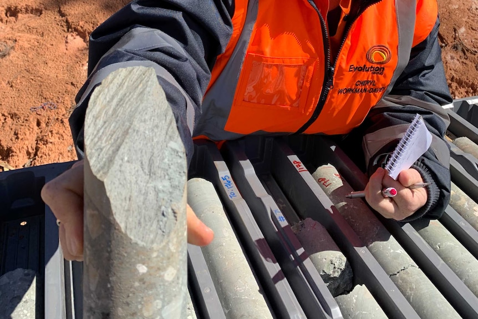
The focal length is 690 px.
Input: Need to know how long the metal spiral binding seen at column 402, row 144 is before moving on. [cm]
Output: Looks like 10.2 cm.
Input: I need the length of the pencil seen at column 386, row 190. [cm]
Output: Looks like 13.8 cm.
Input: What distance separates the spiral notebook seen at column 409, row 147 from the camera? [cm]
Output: Roughly 107.2 cm.
